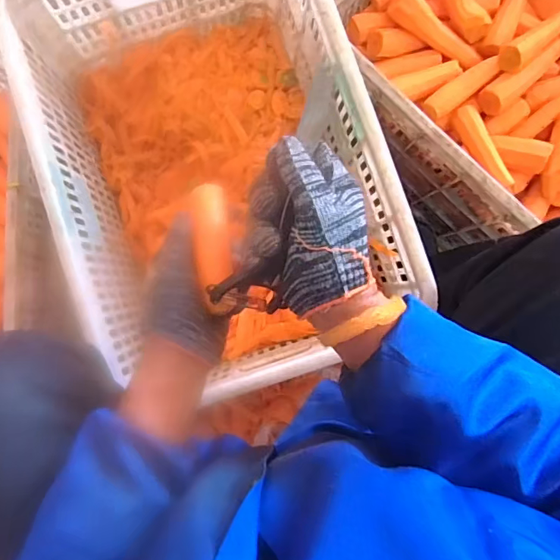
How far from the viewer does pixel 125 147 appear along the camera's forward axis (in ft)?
2.675

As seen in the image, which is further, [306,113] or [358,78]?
[358,78]

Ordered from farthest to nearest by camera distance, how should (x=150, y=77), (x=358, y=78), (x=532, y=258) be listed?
(x=150, y=77) > (x=358, y=78) > (x=532, y=258)

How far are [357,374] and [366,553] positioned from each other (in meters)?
0.140

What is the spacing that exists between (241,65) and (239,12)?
0.110 m

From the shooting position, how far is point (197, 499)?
30.3 centimetres

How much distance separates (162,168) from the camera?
820mm

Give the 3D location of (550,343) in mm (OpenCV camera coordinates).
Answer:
(230, 52, 423)

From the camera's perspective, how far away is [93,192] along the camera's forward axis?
69.8 cm

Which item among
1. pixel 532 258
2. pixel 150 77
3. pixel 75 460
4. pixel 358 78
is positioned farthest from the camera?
pixel 150 77

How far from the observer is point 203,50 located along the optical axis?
803mm

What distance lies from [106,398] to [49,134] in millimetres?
385

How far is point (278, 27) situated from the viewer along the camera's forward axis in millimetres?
785

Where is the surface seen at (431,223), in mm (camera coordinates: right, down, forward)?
(275, -108, 874)

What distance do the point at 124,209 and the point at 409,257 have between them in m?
0.523

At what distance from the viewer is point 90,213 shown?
0.654 metres

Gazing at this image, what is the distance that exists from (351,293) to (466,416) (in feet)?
0.360

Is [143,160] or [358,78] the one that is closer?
[358,78]

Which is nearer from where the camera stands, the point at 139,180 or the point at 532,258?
the point at 532,258

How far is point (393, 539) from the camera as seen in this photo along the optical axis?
0.225m

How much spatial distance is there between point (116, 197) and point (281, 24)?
429 millimetres

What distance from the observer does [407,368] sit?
322 mm

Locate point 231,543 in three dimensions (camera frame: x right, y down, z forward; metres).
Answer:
(-0.028, 0.142, 0.253)
